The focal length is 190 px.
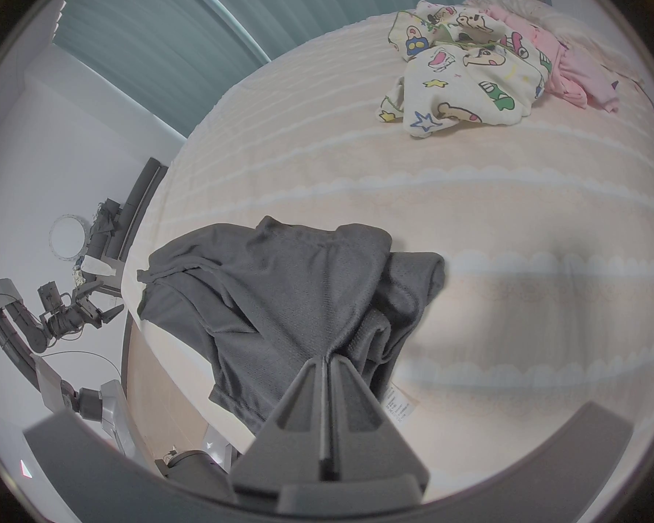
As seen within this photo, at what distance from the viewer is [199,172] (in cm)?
44.2

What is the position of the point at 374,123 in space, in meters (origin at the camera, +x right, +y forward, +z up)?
(0.058, 0.195, 0.167)

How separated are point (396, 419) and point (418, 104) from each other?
9.93 inches

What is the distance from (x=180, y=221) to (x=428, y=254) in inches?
20.16

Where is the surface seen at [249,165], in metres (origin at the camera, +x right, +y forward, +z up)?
(-0.135, 0.295, 0.167)

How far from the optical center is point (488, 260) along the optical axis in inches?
4.31

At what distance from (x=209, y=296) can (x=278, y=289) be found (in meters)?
0.120

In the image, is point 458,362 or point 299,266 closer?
point 458,362

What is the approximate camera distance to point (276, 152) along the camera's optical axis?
0.267 m

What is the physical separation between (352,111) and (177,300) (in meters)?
0.385

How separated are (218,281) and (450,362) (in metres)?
0.236

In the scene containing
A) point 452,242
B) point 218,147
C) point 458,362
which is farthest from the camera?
point 218,147

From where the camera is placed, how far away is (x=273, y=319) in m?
0.138

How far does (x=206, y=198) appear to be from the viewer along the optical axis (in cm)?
34.3

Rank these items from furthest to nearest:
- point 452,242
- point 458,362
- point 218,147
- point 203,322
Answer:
point 218,147 > point 203,322 > point 452,242 > point 458,362

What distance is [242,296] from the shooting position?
16.4 cm

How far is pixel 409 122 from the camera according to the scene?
0.475 feet

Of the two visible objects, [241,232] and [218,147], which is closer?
[241,232]

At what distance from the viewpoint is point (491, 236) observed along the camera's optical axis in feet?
0.367

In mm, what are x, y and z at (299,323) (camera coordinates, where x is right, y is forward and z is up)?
(-19, 125, -42)

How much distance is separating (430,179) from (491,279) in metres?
0.095

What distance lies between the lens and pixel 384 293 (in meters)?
0.115

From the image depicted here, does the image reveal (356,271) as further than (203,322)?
No
